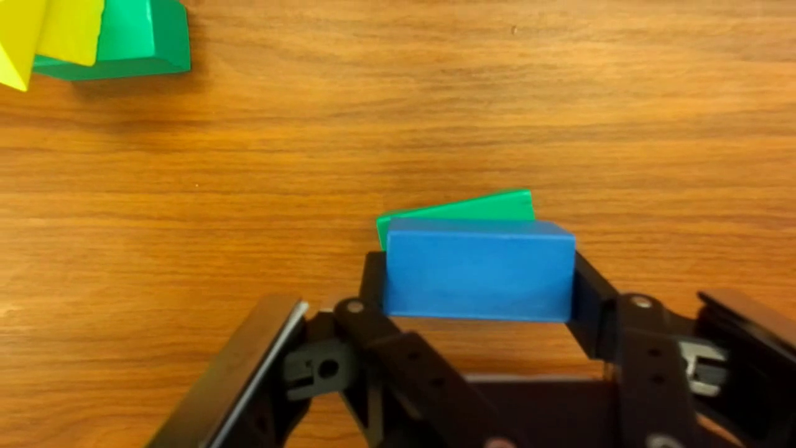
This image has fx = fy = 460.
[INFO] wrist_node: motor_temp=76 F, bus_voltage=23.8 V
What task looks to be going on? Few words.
Picking up or stacking blocks
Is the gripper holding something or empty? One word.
Holding
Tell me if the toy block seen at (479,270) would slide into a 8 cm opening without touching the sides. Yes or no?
Yes.
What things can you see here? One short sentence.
A blue block, green blocks, yellow pieces and a black gripper on a wood-grain surface.
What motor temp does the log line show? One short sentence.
The motor temp is 76 F.
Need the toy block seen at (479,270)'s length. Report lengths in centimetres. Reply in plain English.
In real life, the toy block seen at (479,270) is about 6.1 cm long.
